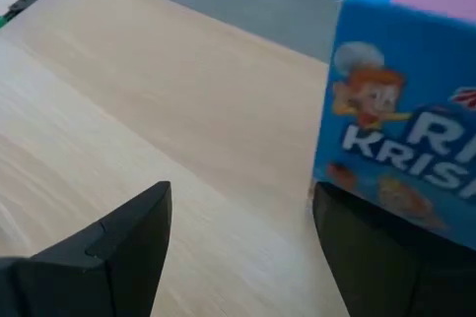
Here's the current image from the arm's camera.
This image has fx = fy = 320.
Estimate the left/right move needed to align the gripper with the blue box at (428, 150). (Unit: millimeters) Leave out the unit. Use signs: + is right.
37
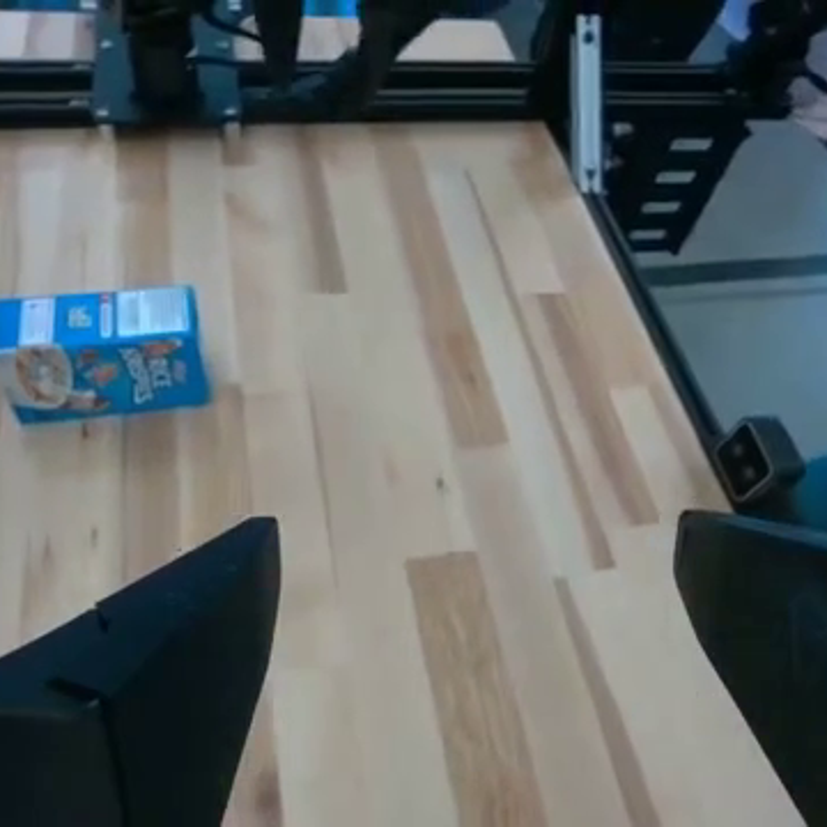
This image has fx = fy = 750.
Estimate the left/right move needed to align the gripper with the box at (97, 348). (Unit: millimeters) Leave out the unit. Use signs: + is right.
-196
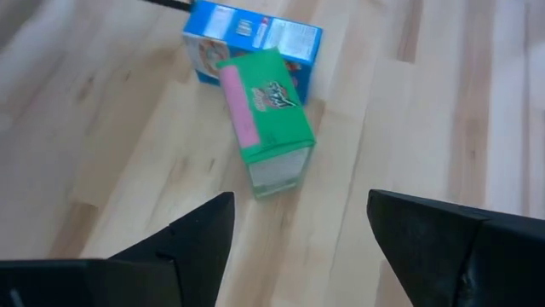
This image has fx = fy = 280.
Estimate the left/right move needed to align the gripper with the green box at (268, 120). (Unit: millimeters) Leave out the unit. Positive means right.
-14
